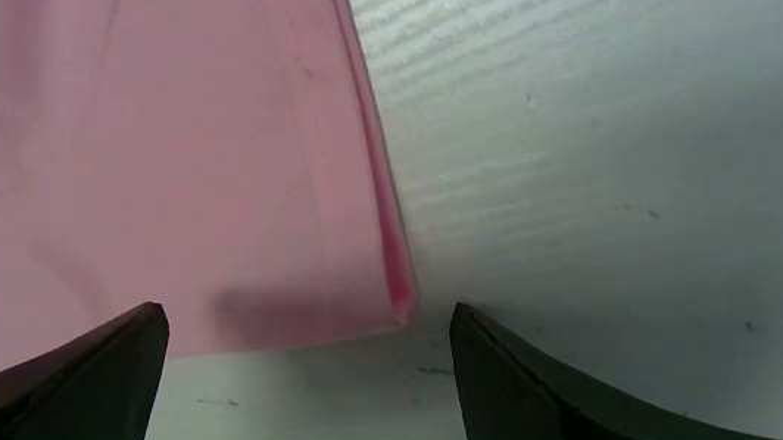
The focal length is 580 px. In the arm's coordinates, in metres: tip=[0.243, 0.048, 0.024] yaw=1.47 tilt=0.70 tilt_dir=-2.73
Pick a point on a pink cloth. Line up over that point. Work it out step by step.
Pink cloth: at (118, 112)
Spot straight below the gripper: (330, 299)
Offset right in the image ≈ -0.068 m
Offset up in the image ≈ 0.049 m
Image right, in the arm's axes = (cos(yaw), sin(yaw)) = (cos(1.47), sin(1.47)) = (0.101, 0.995)
Image up, in the arm's axes = (-sin(yaw), cos(yaw)) = (-0.995, 0.101)
Move = offset right × image right + offset up × image up = -0.068 × (0.101, 0.995) + 0.049 × (-0.995, 0.101) = (-0.056, -0.063) m
Target = tip + move = (0.243, 0.048) + (-0.056, -0.063) = (0.187, -0.015) m
Length of the move = √((-0.056)² + (-0.063)²) = 0.084 m
Lined up before the move (within 0.02 m)? 0.084 ≥ 0.02, so no
